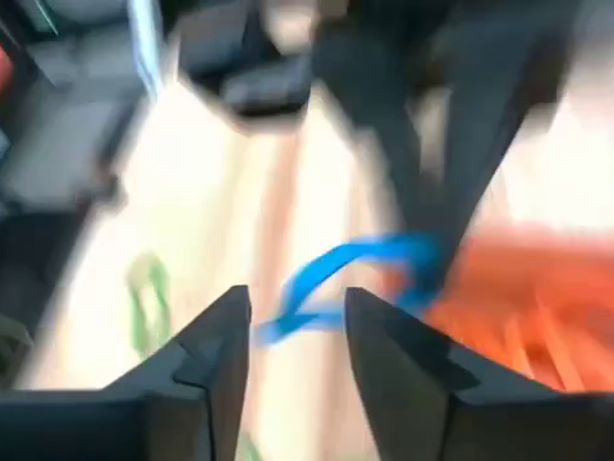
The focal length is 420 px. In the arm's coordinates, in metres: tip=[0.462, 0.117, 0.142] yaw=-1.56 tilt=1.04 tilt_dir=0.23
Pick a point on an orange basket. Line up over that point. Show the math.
Orange basket: pixel (557, 306)
Spot straight below the gripper: (373, 420)
Gap right in the image ≈ 0.093 m
Gap up in the image ≈ 0.036 m
Image right, in the arm's axes = (cos(yaw), sin(yaw)) = (cos(-1.56), sin(-1.56)) = (0.011, -1.000)
Image up, in the arm's axes = (-sin(yaw), cos(yaw)) = (1.000, 0.011)
Move = gap right × image right + gap up × image up = 0.093 × (0.011, -1.000) + 0.036 × (1.000, 0.011) = (0.037, -0.093) m
Goal = tip + move = (0.462, 0.117) + (0.037, -0.093) = (0.499, 0.024) m
Length of the move = √(0.037² + (-0.093)²) = 0.100 m
Already lined up (within 0.02 m)? 0.100 ≥ 0.02, so no
